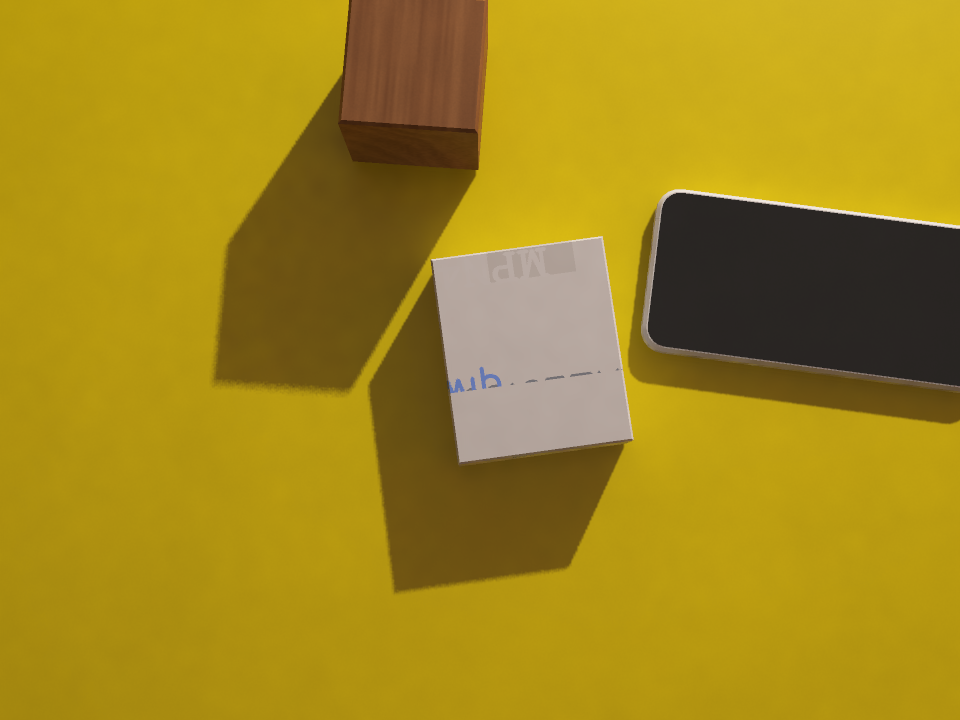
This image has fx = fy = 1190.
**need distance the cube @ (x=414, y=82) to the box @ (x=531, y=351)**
roughly 11.6 centimetres

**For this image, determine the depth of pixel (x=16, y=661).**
roughly 49.6 centimetres

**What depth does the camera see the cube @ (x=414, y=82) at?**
roughly 46.8 centimetres

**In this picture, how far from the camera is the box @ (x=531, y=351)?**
roughly 48.2 centimetres

